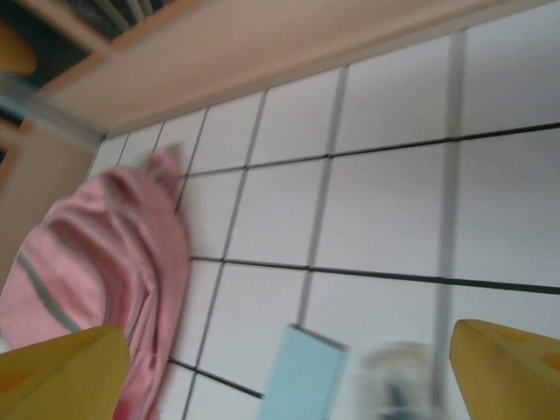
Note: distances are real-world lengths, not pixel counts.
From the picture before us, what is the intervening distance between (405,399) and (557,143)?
17.7 cm

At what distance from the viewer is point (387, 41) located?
1.011 ft

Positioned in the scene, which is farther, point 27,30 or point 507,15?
point 27,30

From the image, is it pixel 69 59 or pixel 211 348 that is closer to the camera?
pixel 211 348

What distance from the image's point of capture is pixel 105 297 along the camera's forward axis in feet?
1.046

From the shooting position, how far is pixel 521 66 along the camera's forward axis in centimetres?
23.2

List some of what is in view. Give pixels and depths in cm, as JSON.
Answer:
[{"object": "light blue card", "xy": [302, 377], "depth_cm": 24.4}, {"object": "bag", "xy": [97, 272], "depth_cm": 33.6}]

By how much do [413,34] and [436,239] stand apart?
184 mm

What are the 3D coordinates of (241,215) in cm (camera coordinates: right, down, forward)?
(-3.7, 0.2, 34.2)

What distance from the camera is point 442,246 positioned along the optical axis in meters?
0.221

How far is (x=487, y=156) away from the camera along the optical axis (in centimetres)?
22.4

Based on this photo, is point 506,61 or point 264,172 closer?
point 506,61

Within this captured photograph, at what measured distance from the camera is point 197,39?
0.385m

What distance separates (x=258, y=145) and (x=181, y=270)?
5.98 inches

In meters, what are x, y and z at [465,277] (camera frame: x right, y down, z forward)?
(0.112, 0.039, 0.207)

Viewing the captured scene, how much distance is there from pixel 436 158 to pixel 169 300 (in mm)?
264

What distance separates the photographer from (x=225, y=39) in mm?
373

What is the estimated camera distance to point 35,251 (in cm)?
40.6
